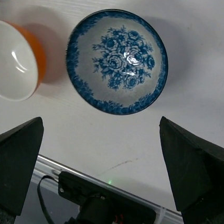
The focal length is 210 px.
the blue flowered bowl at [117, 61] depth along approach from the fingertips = 0.129 m
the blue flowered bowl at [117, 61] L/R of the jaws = right
